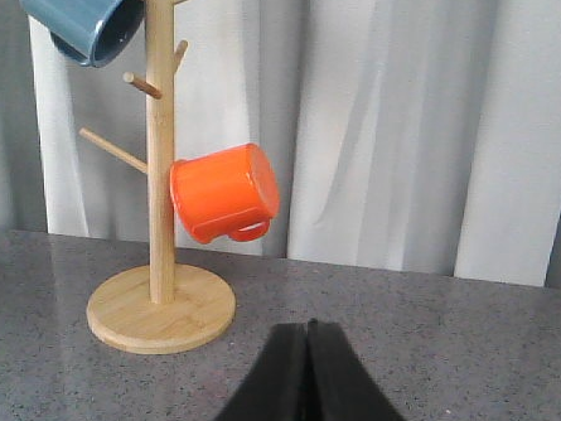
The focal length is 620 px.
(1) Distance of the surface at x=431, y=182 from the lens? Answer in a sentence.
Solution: By my estimate, the surface at x=431, y=182 is 0.648 metres from the camera.
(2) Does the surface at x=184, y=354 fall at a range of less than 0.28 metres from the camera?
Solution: No
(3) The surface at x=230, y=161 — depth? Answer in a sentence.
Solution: The distance from the camera to the surface at x=230, y=161 is 0.498 metres.
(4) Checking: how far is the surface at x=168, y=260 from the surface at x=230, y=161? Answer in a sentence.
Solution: The vector from the surface at x=168, y=260 to the surface at x=230, y=161 has a length of 0.120 metres.
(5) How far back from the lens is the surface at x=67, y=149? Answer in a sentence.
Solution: Along the camera's viewing axis, the surface at x=67, y=149 is 0.655 metres out.
